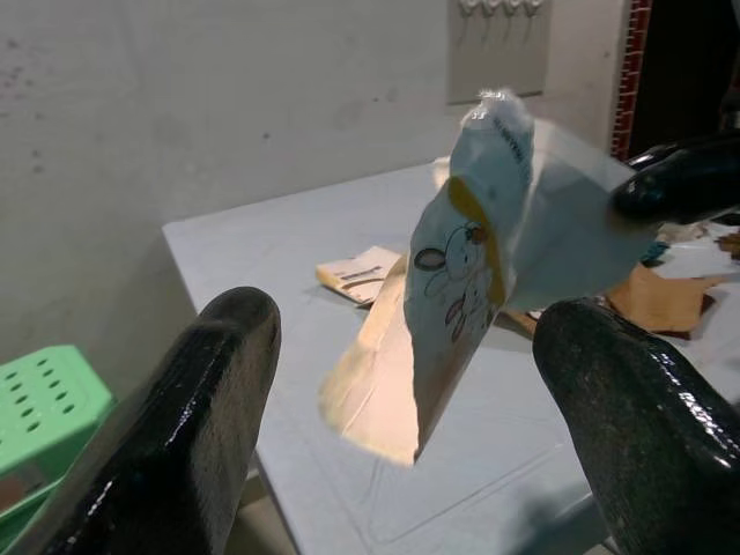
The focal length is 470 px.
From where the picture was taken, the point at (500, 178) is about 148 mm away.
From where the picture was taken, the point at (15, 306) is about 802 mm away.
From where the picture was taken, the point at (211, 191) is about 877 mm away.
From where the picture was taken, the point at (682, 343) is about 375 mm away.
